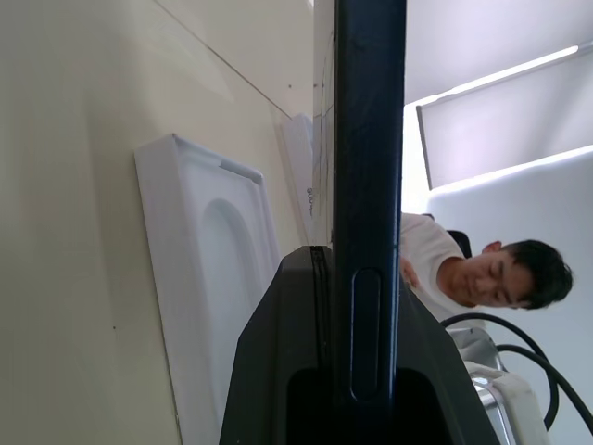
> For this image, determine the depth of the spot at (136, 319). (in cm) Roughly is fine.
Relative to the camera, the spot at (136, 319) sits at a depth of 14 centimeters.
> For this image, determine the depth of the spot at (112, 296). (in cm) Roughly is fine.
Relative to the camera, the spot at (112, 296) sits at a depth of 13 centimeters.
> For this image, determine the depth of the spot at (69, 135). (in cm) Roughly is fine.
Relative to the camera, the spot at (69, 135) sits at a depth of 13 centimeters.
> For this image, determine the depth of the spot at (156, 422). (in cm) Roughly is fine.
Relative to the camera, the spot at (156, 422) sits at a depth of 14 centimeters.
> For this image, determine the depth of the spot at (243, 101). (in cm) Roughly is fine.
Relative to the camera, the spot at (243, 101) sits at a depth of 30 centimeters.
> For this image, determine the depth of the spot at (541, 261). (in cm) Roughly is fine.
Relative to the camera, the spot at (541, 261) sits at a depth of 87 centimeters.
